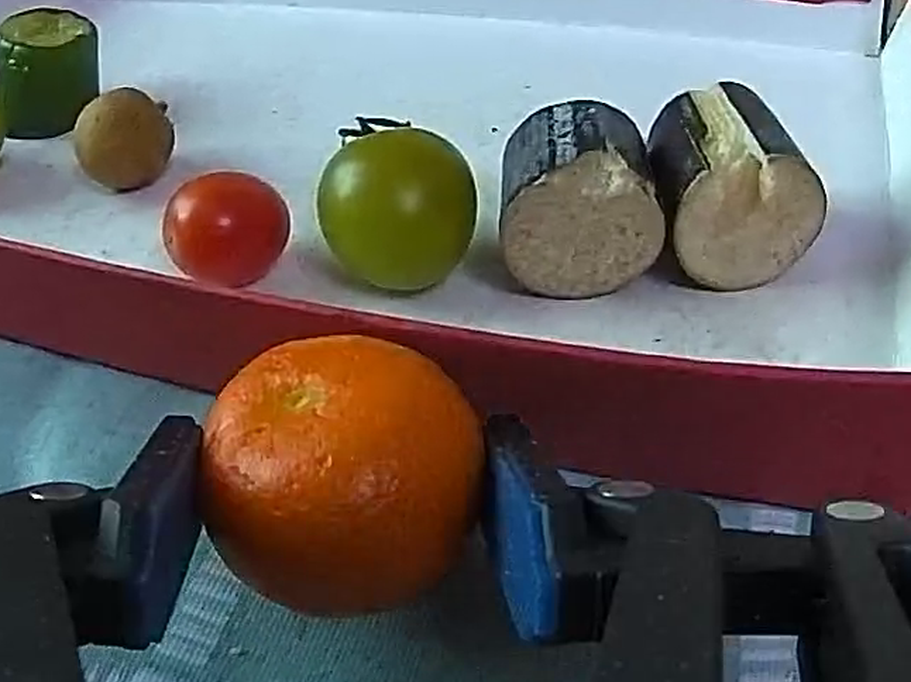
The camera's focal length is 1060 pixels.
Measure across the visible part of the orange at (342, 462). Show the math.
Physical size ≈ 3.6 cm
Edges: (328, 614), (354, 334)
Size in the image = √((354 − 328)² + (614 − 334)²) = 281 px
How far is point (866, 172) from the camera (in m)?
0.24
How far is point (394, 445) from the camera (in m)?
0.12
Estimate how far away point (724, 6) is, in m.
0.30
